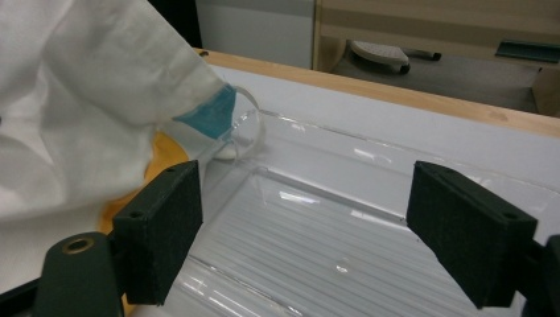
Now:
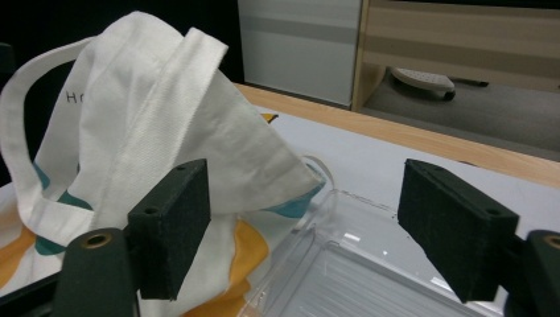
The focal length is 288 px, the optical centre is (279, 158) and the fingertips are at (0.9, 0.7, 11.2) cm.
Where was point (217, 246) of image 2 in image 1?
[133, 151]
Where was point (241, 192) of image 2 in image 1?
[150, 93]
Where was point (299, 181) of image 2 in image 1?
[204, 81]
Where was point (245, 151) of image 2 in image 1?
[147, 49]
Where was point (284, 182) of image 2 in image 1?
[191, 83]
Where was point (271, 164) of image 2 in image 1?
[175, 63]
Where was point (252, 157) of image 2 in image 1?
[156, 56]
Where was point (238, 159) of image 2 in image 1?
[142, 57]
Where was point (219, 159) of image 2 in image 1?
[122, 56]
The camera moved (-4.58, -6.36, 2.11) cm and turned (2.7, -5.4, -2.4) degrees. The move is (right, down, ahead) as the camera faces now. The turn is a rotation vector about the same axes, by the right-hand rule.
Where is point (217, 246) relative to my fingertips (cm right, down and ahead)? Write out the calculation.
Same point in image 1: (133, 151)
Lens distortion: small
Corrected for the turn = (133, 151) rotated by (-2.7, 5.4, 2.4) degrees = (166, 159)
Parallax in y = 159 - 246 = -87 px
Pixels from centre = 159 - 158 = 1 px
Depth = (focal length × move down - pixels from centre × move ahead) / parallax = (288 × (-6.36) - 1 × 2.11) / (-87) = (-1831.68 - 2.11) / (-87) = -1833.79 / (-87) = 21.1 cm
Right of the camera = (x - centre x) × depth / focal length = (217 - 279) × 21.1 / 288 = -4.5 cm
Down from the camera = (y - centre y) × depth / focal length = (246 - 158) × 21.1 / 288 = 6.4 cm
Offset = (right, down, depth) - fingertips = (-4.5, 6.4, 21.1) - (0.9, 0.7, 11.2) = (-5.4, 5.7, 9.9) cm
Between the fingers? no
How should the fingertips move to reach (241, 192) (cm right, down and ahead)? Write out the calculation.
Same point in image 1: (150, 93)
Lens distortion: small
Corrected for the turn = (150, 93) rotated by (-2.7, 5.4, 2.4) degrees = (185, 105)
Parallax in y = 105 - 192 = -87 px
Pixels from centre = 105 - 158 = -53 px
Depth = (focal length × move down - pixels from centre × move ahead) / parallax = (288 × (-6.36) - (-53) × 2.11) / (-87) = (-1831.68 - (-111.83)) / (-87) = -1719.85 / (-87) = 19.8 cm
Right of the camera = (x - centre x) × depth / focal length = (241 - 279) × 19.8 / 288 = -2.6 cm
Down from the camera = (y - centre y) × depth / focal length = (192 - 158) × 19.8 / 288 = 2.3 cm
Offset = (right, down, depth) - fingertips = (-2.6, 2.3, 19.8) - (0.9, 0.7, 11.2) = (-3.5, 1.6, 8.6) cm
Between the fingers? no
